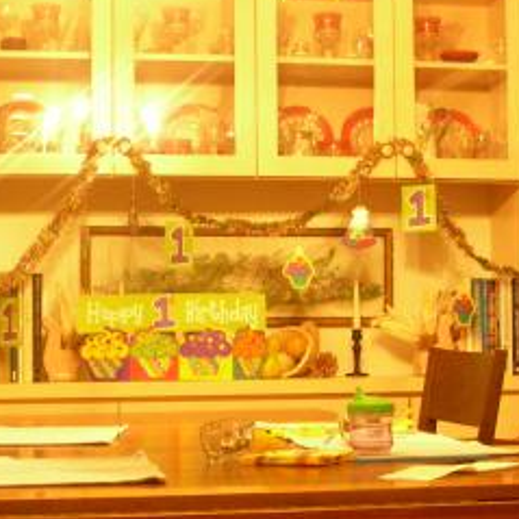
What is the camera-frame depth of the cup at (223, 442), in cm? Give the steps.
Opposite edges: (199, 434), (253, 434)
Real span across the view ≈ 8.7 cm
Span in pixels = 253 - 199 = 54 px
Focal length ≈ 1410 px
Depth = focal length · real span / span in pixels = 1410 · 8.7 / 54 = 227.2 cm
